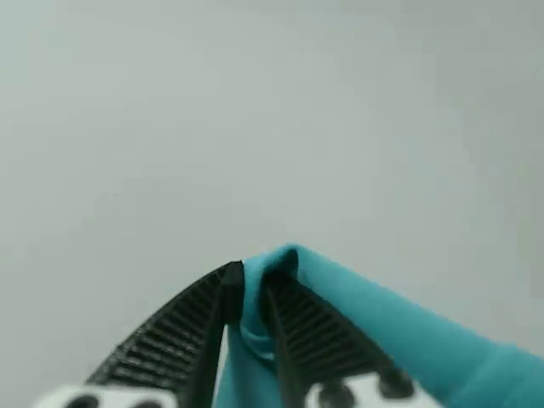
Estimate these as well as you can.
Query: How long would a straight line from pixel (221, 37) to pixel (388, 90) be (millimetres)?
Result: 166 mm
Query: Please estimate how far pixel (141, 131) lies from pixel (376, 98). Report lengths in millimetres.
Result: 213 mm
Query: Determine whether pixel (390, 50) is positioned at a distance of less than 490 mm from the camera. (yes/no)
Result: yes
Query: How far off is pixel (422, 60) from whoever took this picture (millimetres)?
Result: 377 mm
Query: Please determine how far apart pixel (265, 40) and pixel (422, 60) are. Report lengths in millimetres.
Result: 155 mm
Query: Along the viewing direction, how far away is pixel (221, 37) (millimetres)?
Result: 365 mm
Query: Is the gap between the camera and pixel (388, 90) smaller than 200 mm? (yes/no)
Result: no
Query: camera to pixel (376, 98) distance pls
Report lengths in millimetres.
Result: 358 mm
